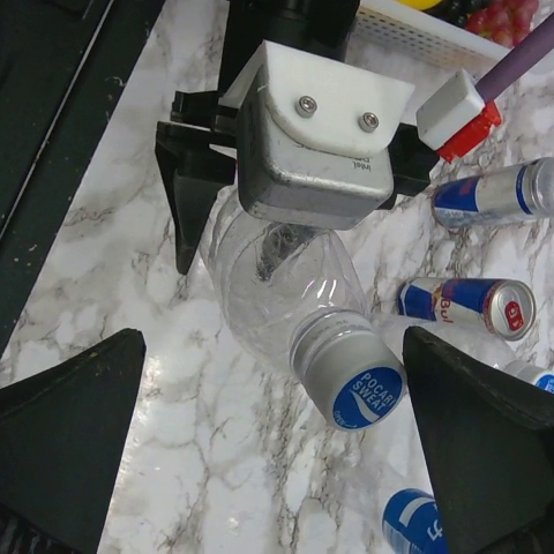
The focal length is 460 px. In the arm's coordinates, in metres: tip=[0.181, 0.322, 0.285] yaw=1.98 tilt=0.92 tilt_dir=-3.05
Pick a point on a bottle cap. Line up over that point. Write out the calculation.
Bottle cap: pixel (353, 380)
Going straight down, the gripper lands at: (252, 332)
Offset right in the picture: about 0.017 m
Offset up in the picture: about -0.009 m
Picture right, in the arm's axes = (cos(yaw), sin(yaw)) = (cos(1.98), sin(1.98)) = (-0.398, 0.917)
Picture up, in the arm's axes = (-sin(yaw), cos(yaw)) = (-0.917, -0.398)
Move = offset right * picture right + offset up * picture up = 0.017 * (-0.398, 0.917) + (-0.009) * (-0.917, -0.398) = (0.001, 0.019) m
Goal = tip + move = (0.181, 0.322) + (0.001, 0.019) = (0.182, 0.341) m
Length of the move = sqrt(0.001^2 + 0.019^2) = 0.019 m
Already lined up (within 0.02 m)? 0.019 < 0.02, so yes
